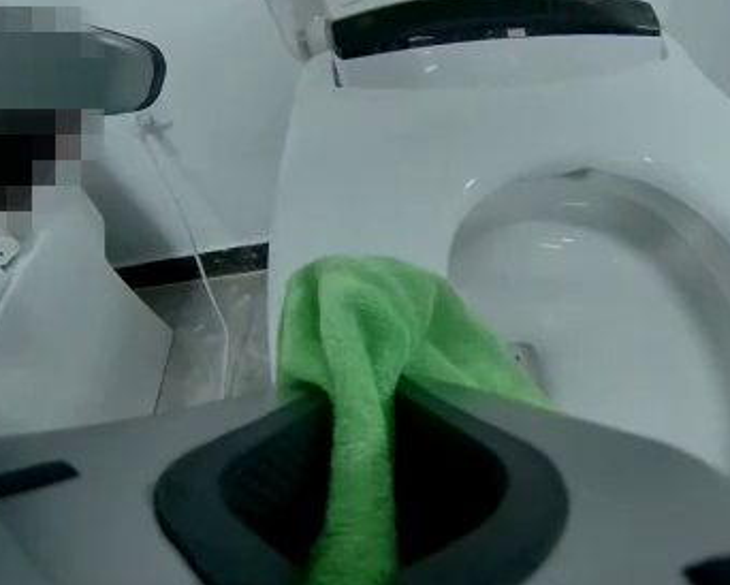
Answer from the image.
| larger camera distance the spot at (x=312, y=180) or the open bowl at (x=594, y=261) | The open bowl at (x=594, y=261) |
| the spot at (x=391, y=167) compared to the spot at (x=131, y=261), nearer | The spot at (x=391, y=167) |
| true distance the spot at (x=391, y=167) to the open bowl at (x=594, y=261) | 271 mm |
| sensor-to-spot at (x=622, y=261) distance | 285 mm |
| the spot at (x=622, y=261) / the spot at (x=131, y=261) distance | 1003 mm |
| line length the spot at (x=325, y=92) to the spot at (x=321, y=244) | 131 mm |
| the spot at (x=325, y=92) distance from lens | 210 mm |
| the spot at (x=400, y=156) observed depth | 191 mm |
